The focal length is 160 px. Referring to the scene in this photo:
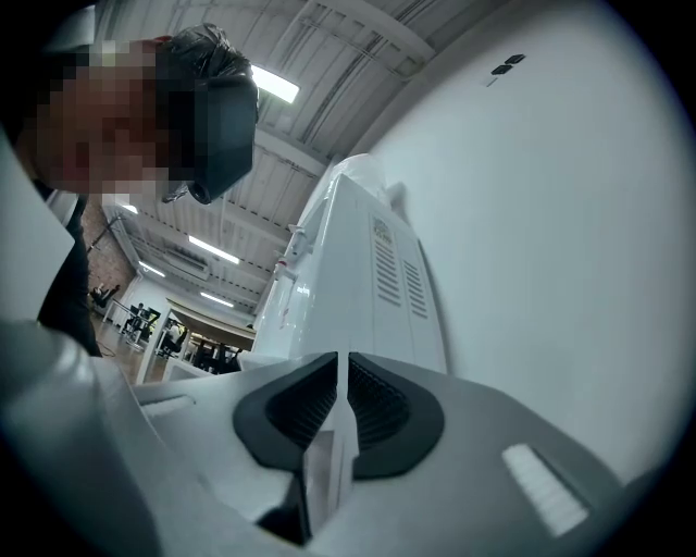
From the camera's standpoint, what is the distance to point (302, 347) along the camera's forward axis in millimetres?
127

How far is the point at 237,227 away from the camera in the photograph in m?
2.901

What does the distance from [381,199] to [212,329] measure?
1519mm

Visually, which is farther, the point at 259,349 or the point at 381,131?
the point at 381,131

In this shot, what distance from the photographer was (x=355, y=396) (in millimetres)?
95

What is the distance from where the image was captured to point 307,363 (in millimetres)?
89

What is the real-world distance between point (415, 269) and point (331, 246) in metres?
0.210

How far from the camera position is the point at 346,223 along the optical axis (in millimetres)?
245

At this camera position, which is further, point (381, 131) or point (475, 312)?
point (381, 131)

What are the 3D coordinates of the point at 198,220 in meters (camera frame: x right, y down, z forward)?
(-3.075, -1.157, 2.668)

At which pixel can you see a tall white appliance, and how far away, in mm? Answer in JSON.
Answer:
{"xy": [370, 284], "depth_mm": 212}

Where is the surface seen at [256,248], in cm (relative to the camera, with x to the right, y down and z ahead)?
(-197.0, -59.4, 335.3)

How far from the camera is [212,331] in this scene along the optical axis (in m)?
1.159

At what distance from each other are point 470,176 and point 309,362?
1.825 feet

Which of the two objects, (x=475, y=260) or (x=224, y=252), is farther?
(x=224, y=252)

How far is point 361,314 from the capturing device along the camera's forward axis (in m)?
0.178

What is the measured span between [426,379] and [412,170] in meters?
0.788

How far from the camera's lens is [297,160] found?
173.2cm
